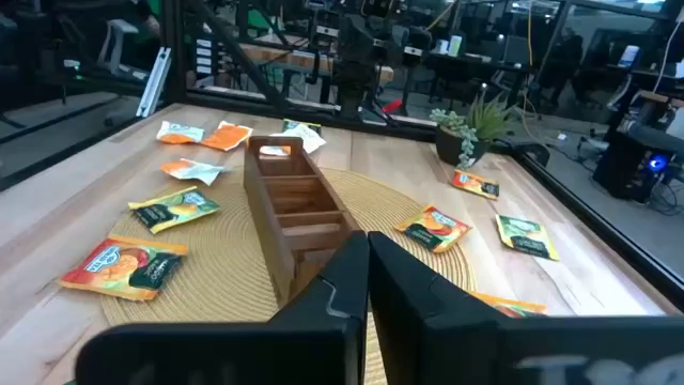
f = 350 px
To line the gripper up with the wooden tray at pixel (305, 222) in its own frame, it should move 4.4 cm to the left and 8.9 cm down.
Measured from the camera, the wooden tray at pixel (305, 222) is 33.3 cm away.
